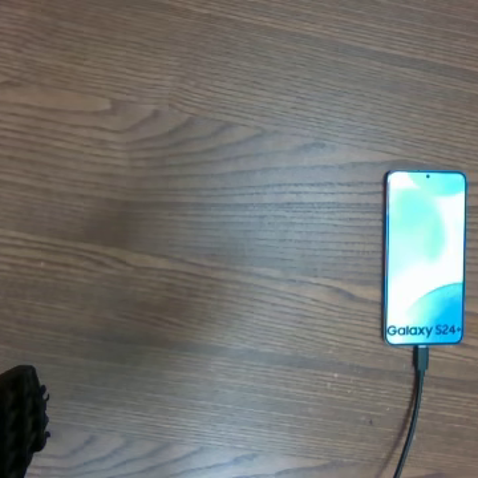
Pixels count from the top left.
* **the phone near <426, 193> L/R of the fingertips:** Right
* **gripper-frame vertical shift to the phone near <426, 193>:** Down by 6 centimetres
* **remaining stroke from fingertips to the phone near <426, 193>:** 29 centimetres
